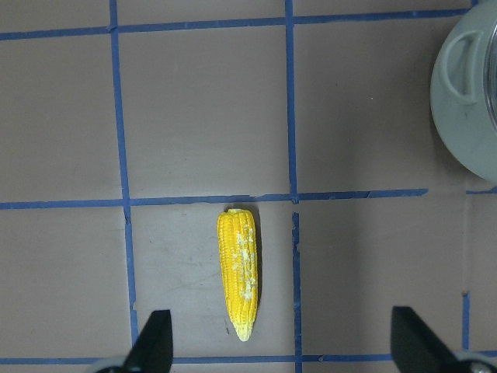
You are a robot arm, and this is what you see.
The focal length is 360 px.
- I'm teleoperating. How do I nudge the gripper in its own frame to get to the pot handle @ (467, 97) in cm?
- Right: 20.7 cm / up: 12.6 cm / forward: 22.5 cm
- Would the hand remain short of the corn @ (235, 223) following a 20 cm forward move along its axis?
- Yes
- Lateral offset, tool tip to the corn in cm?
- Left: 3.5 cm
